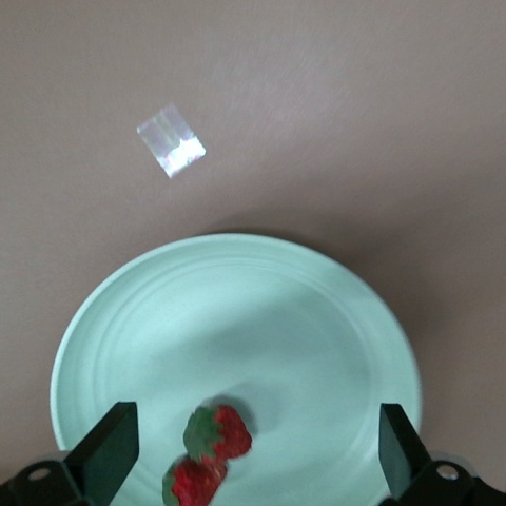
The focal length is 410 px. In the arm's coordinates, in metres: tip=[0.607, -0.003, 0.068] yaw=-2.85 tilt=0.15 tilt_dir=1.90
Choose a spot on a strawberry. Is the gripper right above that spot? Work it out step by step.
Strawberry: at (217, 436)
Spot straight below the gripper: (266, 336)
Error right in the picture ≈ -0.027 m
Error up in the picture ≈ -0.049 m
Picture right, in the arm's axes = (cos(yaw), sin(yaw)) = (cos(-2.85), sin(-2.85)) = (-0.958, -0.287)
Picture up, in the arm's axes = (-sin(yaw), cos(yaw)) = (0.287, -0.958)
Move = error right × picture right + error up × picture up = -0.027 × (-0.958, -0.287) + (-0.049) × (0.287, -0.958) = (0.012, 0.055) m
Goal = tip + move = (0.607, -0.003) + (0.012, 0.055) = (0.619, 0.052) m
Length of the move = √(0.012² + 0.055²) = 0.056 m
Lined up (within 0.02 m)? 0.056 ≥ 0.02, so no
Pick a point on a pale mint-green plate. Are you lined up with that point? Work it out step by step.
Pale mint-green plate: at (253, 320)
Spot straight below the gripper: (266, 336)
Error right in the picture ≈ -0.008 m
Error up in the picture ≈ 0.010 m
Picture right, in the arm's axes = (cos(yaw), sin(yaw)) = (cos(-2.85), sin(-2.85)) = (-0.958, -0.287)
Picture up, in the arm's axes = (-sin(yaw), cos(yaw)) = (0.287, -0.958)
Move = error right × picture right + error up × picture up = -0.008 × (-0.958, -0.287) + 0.010 × (0.287, -0.958) = (0.011, -0.007) m
Goal = tip + move = (0.607, -0.003) + (0.011, -0.007) = (0.618, -0.010) m
Length of the move = √(0.011² + (-0.007)²) = 0.013 m
Lined up (within 0.02 m)? 0.013 < 0.02, so yes
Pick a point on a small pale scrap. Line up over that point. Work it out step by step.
Small pale scrap: at (167, 134)
Spot straight below the gripper: (266, 336)
Error right in the picture ≈ -0.050 m
Error up in the picture ≈ 0.112 m
Picture right, in the arm's axes = (cos(yaw), sin(yaw)) = (cos(-2.85), sin(-2.85)) = (-0.958, -0.287)
Picture up, in the arm's axes = (-sin(yaw), cos(yaw)) = (0.287, -0.958)
Move = error right × picture right + error up × picture up = -0.050 × (-0.958, -0.287) + 0.112 × (0.287, -0.958) = (0.080, -0.093) m
Goal = tip + move = (0.607, -0.003) + (0.080, -0.093) = (0.687, -0.096) m
Length of the move = √(0.080² + (-0.093)²) = 0.123 m
Lined up before the move (within 0.02 m)? 0.123 ≥ 0.02, so no
